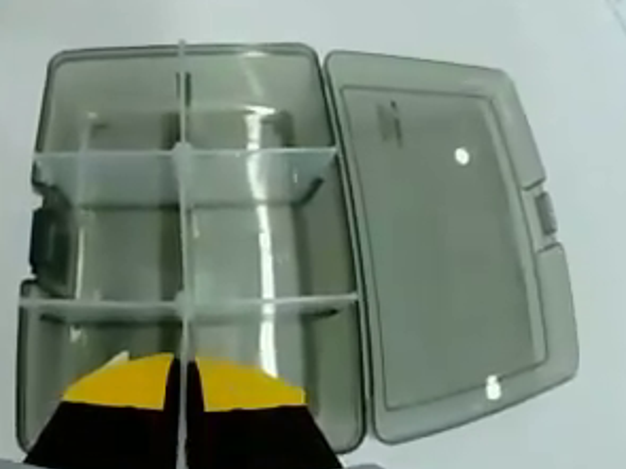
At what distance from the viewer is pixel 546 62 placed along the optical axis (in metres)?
0.287

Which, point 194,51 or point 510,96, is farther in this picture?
point 510,96

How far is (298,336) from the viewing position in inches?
7.52

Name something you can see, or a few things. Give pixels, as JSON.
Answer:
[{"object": "divider", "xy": [183, 117]}]

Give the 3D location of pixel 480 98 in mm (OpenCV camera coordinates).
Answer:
(93, -67, 222)

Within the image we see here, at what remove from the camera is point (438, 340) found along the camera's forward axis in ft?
0.597

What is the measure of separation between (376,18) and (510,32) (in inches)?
4.44

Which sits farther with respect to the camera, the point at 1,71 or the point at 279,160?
the point at 1,71

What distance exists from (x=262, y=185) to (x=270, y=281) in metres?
0.042

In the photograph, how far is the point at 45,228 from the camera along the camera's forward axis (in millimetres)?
140

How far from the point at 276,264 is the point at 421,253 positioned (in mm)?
63

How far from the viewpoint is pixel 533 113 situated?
266 millimetres

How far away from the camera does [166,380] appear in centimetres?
9.8

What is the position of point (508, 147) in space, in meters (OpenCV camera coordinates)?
(0.105, -0.040, 0.219)

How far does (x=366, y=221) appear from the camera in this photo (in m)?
0.185

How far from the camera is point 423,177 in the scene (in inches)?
7.91

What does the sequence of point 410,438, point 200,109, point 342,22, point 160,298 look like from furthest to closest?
1. point 342,22
2. point 200,109
3. point 160,298
4. point 410,438

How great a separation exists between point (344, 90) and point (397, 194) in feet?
0.171
